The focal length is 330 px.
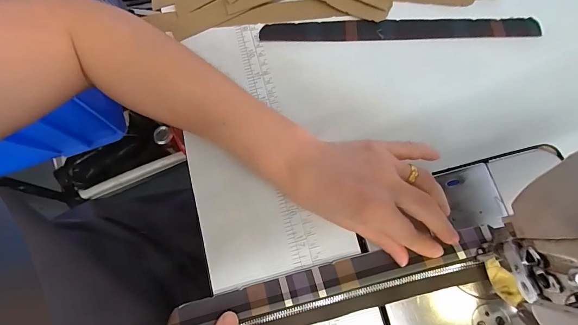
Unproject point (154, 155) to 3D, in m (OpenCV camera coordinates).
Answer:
(-0.367, -0.020, 0.886)

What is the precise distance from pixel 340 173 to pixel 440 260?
109 millimetres

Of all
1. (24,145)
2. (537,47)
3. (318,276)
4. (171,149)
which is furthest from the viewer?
(171,149)

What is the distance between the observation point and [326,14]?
315mm

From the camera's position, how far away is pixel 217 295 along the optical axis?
249 mm

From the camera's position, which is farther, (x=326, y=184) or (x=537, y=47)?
(x=537, y=47)

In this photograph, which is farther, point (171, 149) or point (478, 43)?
point (171, 149)

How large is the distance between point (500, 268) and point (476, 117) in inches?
4.98

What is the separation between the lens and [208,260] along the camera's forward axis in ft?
0.84

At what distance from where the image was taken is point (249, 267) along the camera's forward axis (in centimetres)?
25.5

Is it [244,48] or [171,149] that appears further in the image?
[171,149]

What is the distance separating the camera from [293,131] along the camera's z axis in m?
0.25

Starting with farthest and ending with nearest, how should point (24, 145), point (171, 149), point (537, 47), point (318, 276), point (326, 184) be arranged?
point (171, 149) > point (24, 145) > point (537, 47) > point (318, 276) > point (326, 184)

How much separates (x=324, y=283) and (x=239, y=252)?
0.230ft

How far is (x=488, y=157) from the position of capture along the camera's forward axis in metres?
0.28

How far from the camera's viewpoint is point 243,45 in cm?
31.0

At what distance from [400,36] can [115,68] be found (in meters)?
0.25

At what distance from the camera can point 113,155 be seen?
2.831 feet

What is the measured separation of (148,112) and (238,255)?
136mm

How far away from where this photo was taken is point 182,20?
1.034 feet

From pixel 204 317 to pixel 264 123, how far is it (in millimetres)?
152

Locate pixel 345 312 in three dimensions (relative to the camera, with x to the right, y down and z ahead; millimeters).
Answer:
(42, 111, 242)

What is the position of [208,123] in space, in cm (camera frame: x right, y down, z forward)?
(-6.1, -3.0, 24.8)
